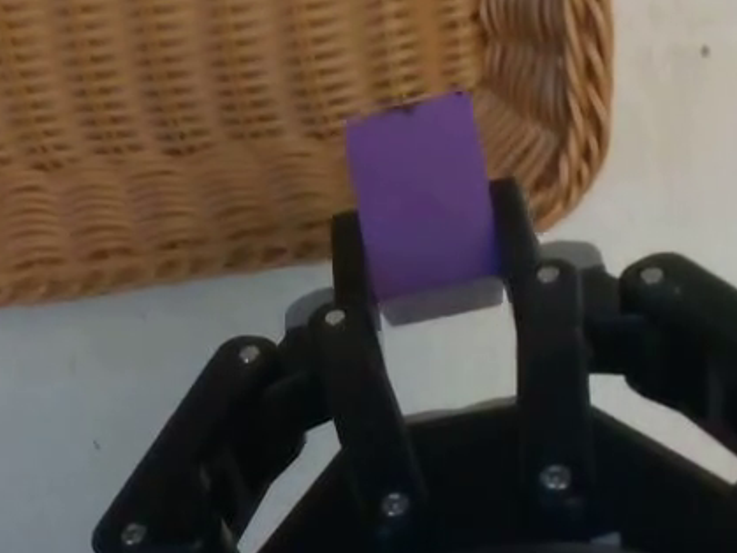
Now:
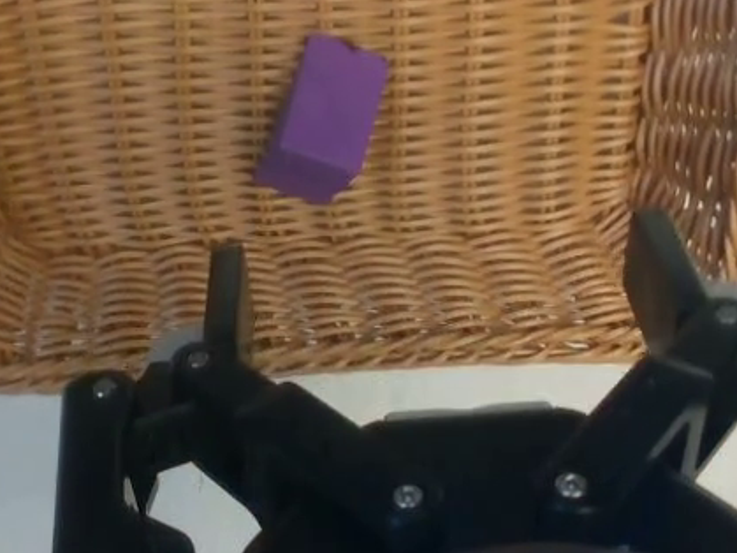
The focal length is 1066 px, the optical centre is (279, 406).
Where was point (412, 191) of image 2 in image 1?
[253, 87]
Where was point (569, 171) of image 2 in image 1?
[414, 51]
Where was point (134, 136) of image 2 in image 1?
out of view
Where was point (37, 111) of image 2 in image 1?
out of view
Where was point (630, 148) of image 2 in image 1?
[475, 18]
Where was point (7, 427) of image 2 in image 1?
out of view
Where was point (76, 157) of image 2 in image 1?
out of view
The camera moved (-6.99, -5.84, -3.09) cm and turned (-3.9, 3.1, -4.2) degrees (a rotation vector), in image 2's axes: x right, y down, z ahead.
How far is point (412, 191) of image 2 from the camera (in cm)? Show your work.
Same point in image 1: (253, 87)
Lens distortion: small
Without the rotation = (253, 87) rotated by (3.9, -3.1, 4.2) degrees = (221, 2)
Parallax in x = 221 - 412 = -191 px
Pixels from centre = 221 - 279 = -58 px
Depth = (focal length × move right - pixels from centre × move ahead) / parallax = (1066 × (-6.99) - (-58) × (-3.09)) / (-191) = (-7451.34 - 179.22) / (-191) = -7630.56 / (-191) = 40.0 cm
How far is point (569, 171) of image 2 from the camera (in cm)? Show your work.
Same point in image 1: (414, 51)
Lens distortion: small
Without the rotation = (414, 51) rotated by (3.9, -3.1, 4.2) degrees = (387, -20)
Parallax in y = -20 - 171 = -191 px
Pixels from centre = -20 - 406 = -426 px
Depth = (focal length × move down - pixels from centre × move ahead) / parallax = (1066 × (-5.84) - (-426) × (-3.09)) / (-191) = (-6225.44 - 1316.34) / (-191) = -7541.78 / (-191) = 39.5 cm
